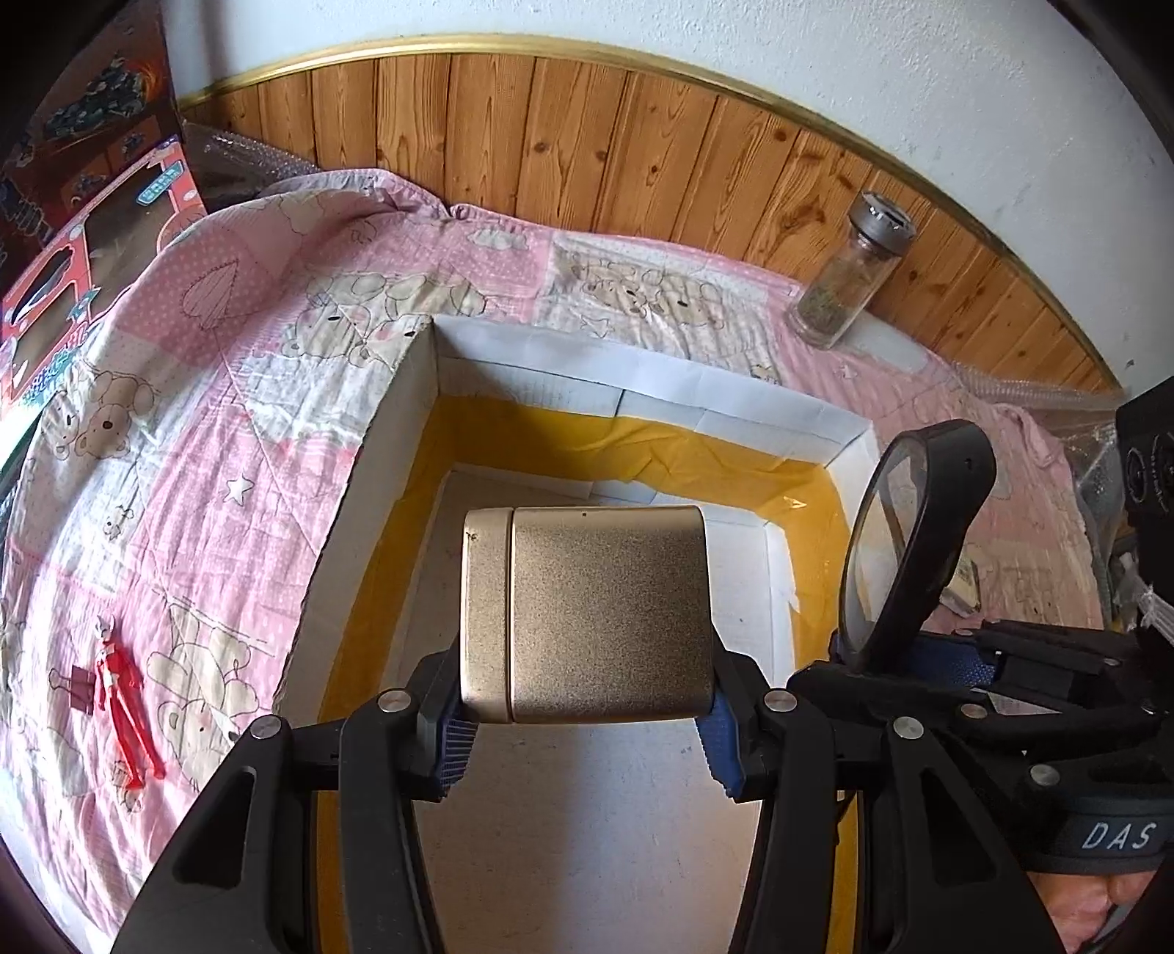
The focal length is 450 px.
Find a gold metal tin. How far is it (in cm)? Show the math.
Pixel: (587, 613)
Endpoints: (460, 615), (710, 615)
Size in pixels = 710 − 460 = 250 px
Physical size ≈ 5.1 cm
Distance from the camera = focal length × physical size / size in pixels = 450 × 5.1 / 250 = 9.2 cm
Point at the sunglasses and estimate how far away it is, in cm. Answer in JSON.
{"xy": [910, 543], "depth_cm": 8.3}
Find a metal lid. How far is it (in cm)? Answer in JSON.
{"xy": [882, 224], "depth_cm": 29.0}
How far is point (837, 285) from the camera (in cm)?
37.9
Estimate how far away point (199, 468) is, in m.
0.239
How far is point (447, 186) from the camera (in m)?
0.423
